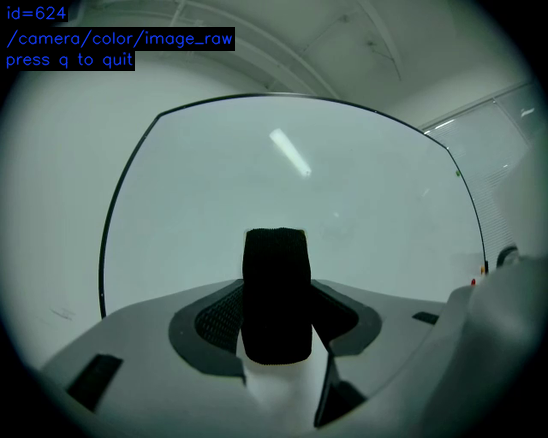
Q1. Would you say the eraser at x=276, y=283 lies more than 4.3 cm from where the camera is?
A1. yes

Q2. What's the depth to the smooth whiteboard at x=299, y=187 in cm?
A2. 16.0 cm

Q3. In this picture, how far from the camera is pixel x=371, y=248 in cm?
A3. 13.8 cm

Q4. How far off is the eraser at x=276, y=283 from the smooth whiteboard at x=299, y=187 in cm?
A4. 11.6 cm

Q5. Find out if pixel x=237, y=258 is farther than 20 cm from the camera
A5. no

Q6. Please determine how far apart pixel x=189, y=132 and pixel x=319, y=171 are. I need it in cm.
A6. 24.8 cm

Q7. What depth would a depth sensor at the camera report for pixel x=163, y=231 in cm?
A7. 13.5 cm

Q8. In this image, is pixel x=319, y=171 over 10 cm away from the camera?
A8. yes

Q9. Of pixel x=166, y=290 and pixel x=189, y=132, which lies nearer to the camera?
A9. pixel x=166, y=290

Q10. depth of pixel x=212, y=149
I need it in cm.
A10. 17.9 cm

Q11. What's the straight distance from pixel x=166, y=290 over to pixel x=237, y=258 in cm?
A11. 9.8 cm

